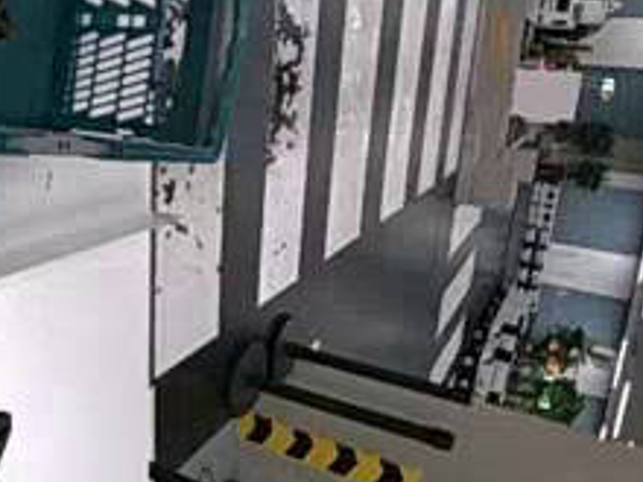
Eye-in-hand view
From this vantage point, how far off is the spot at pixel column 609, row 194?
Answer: 14.64 m.
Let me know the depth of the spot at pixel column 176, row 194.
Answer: 2.01 m.
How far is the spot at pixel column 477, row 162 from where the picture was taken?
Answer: 6.79 m.
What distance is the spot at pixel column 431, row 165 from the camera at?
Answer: 5.33 m.
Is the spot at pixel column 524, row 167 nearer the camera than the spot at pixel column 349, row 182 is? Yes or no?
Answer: No.
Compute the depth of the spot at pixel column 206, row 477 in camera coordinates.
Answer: 2.60 m.
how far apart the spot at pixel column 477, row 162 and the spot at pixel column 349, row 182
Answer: 3.61 m.
